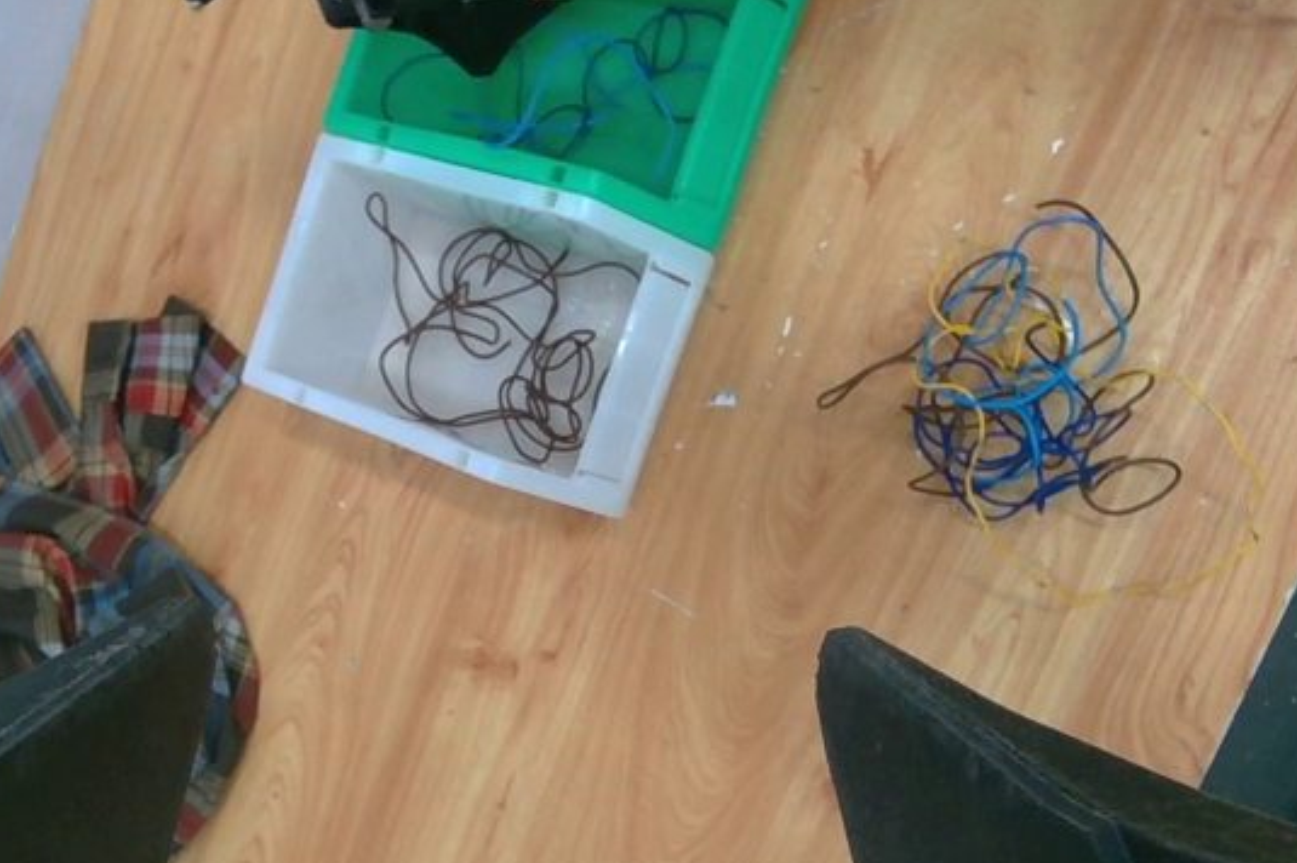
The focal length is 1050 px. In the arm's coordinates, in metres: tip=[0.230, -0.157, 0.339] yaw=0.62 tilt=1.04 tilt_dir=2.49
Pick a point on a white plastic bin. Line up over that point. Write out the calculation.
White plastic bin: at (328, 321)
Going straight down, the gripper lands at: (864, 616)
Gap right in the image ≈ -0.240 m
Gap up in the image ≈ 0.138 m
Image right, in the arm's axes = (cos(yaw), sin(yaw)) = (cos(0.62), sin(0.62)) = (0.814, 0.581)
Image up, in the arm's axes = (-sin(yaw), cos(yaw)) = (-0.581, 0.814)
Move = gap right × image right + gap up × image up = -0.240 × (0.814, 0.581) + 0.138 × (-0.581, 0.814) = (-0.276, -0.027) m
New position = tip + move = (0.230, -0.157) + (-0.276, -0.027) = (-0.046, -0.184) m
Distance to move = √((-0.276)² + (-0.027)²) = 0.277 m
Lined up before moving (within 0.02 m)? 0.277 ≥ 0.02, so no
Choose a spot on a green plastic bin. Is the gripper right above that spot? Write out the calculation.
Green plastic bin: at (721, 49)
Going straight down, the gripper lands at: (864, 616)
Gap right in the image ≈ -0.056 m
Gap up in the image ≈ 0.255 m
Image right, in the arm's axes = (cos(yaw), sin(yaw)) = (cos(0.62), sin(0.62)) = (0.814, 0.581)
Image up, in the arm's axes = (-sin(yaw), cos(yaw)) = (-0.581, 0.814)
Move = gap right × image right + gap up × image up = -0.056 × (0.814, 0.581) + 0.255 × (-0.581, 0.814) = (-0.194, 0.175) m
New position = tip + move = (0.230, -0.157) + (-0.194, 0.175) = (0.036, 0.018) m
Distance to move = √((-0.194)² + 0.175²) = 0.261 m
Lined up (within 0.02 m)? 0.261 ≥ 0.02, so no
